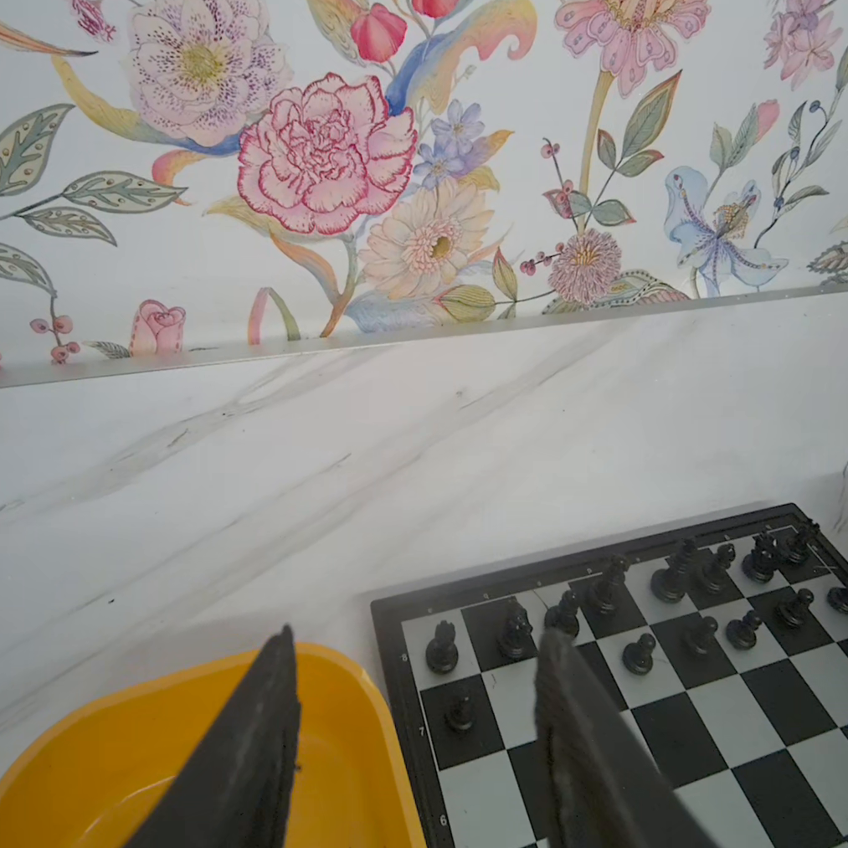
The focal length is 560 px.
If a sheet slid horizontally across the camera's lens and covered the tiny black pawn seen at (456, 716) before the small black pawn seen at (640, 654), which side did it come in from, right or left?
left
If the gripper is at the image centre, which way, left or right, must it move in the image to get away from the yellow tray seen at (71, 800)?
right
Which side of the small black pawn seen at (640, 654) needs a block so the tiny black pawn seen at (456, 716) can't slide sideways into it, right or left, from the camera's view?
left
